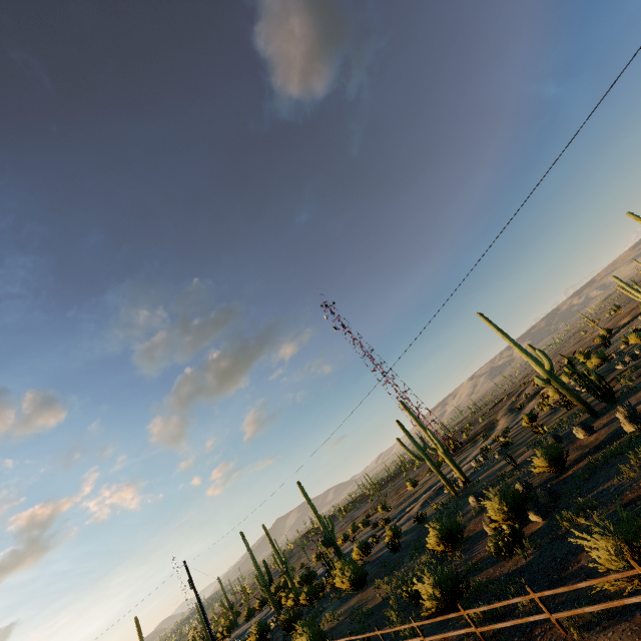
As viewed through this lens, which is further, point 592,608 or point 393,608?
point 393,608

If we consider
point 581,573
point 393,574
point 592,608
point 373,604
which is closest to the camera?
point 592,608

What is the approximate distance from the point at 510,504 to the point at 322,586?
2494 cm

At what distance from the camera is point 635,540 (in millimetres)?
6672

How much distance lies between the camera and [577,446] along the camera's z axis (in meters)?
19.8

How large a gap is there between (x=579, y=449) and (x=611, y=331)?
74116 mm

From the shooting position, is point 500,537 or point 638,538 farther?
point 500,537

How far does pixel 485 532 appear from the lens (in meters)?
17.3

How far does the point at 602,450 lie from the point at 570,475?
2058 millimetres

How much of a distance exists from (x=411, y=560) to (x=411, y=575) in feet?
12.9

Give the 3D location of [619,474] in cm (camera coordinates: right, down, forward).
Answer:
(1186, 610, 1271)

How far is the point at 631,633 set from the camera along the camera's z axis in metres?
6.20

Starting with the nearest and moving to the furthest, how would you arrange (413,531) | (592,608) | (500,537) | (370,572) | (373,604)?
(592,608) → (500,537) → (373,604) → (370,572) → (413,531)

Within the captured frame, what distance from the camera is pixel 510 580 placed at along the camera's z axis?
1120cm

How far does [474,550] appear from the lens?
630 inches

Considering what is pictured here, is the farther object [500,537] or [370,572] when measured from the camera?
[370,572]

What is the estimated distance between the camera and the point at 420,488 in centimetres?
6153

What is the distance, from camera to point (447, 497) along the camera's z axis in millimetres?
31953

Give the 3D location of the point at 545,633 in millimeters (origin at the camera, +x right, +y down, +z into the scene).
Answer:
(5432, 7561, 7742)

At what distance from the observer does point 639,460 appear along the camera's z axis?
12594mm

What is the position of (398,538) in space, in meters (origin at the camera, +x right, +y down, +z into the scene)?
(7.05, 19.77, 29.09)

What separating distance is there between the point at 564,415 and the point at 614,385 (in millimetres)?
5338

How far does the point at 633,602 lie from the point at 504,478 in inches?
837
